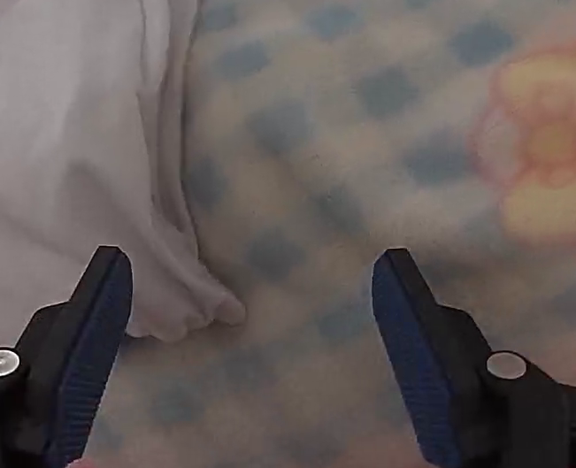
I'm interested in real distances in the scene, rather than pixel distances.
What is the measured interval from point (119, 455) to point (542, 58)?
0.575ft

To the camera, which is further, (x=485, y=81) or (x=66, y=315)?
(x=485, y=81)

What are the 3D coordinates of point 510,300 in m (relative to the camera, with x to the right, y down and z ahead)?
(0.055, 0.018, 0.128)

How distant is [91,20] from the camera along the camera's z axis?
0.189m

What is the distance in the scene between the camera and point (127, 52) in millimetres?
176

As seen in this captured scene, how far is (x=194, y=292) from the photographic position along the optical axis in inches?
6.25

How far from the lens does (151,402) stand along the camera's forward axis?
0.550 ft

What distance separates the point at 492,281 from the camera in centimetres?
13.0

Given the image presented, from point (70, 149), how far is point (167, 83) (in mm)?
39

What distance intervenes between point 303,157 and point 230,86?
0.038 m

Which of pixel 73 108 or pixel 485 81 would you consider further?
pixel 73 108

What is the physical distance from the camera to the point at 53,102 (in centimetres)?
17.7

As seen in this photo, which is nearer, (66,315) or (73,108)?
(66,315)

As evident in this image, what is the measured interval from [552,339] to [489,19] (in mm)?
87

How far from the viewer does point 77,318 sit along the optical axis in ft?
0.309

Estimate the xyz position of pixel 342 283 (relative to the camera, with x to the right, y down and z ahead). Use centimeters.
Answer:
(1.5, 1.4, 14.8)

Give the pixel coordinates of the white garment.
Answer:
(2, 109)

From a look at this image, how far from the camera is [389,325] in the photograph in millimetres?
111
